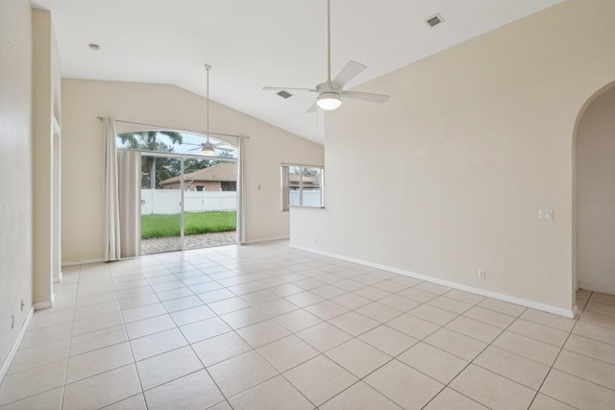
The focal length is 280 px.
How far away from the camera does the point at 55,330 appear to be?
110 inches

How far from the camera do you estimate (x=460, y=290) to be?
386 cm

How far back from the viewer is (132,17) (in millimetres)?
3715

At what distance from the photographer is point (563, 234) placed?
3.04 m

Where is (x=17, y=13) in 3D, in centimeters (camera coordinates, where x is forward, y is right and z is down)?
(261, -266, -176)

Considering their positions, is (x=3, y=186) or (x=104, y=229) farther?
(x=104, y=229)

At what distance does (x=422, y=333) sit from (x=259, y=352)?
1521 mm

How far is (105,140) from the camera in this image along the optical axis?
5.58 metres

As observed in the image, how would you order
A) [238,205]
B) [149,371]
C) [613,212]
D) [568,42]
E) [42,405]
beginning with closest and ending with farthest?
1. [42,405]
2. [149,371]
3. [568,42]
4. [613,212]
5. [238,205]

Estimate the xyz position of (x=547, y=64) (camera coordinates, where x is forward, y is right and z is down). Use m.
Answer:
(3.09, 2.60, -1.52)

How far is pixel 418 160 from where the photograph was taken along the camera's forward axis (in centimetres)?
431

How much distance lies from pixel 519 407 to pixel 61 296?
4.98 meters

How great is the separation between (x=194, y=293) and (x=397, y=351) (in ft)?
8.85

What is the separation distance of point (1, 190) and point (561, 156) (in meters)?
5.09

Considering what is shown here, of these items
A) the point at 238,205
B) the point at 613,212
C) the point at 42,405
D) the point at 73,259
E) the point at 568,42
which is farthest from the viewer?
the point at 238,205

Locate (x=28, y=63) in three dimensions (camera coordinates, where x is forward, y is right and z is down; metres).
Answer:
(2.94, -2.89, -1.46)

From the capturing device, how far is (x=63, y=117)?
17.3 ft

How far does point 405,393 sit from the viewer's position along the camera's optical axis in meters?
1.91

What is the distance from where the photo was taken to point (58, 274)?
4.36m

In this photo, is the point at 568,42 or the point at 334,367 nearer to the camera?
the point at 334,367

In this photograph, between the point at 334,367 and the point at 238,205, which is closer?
the point at 334,367

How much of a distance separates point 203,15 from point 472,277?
4922 millimetres

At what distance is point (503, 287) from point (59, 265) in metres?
6.26
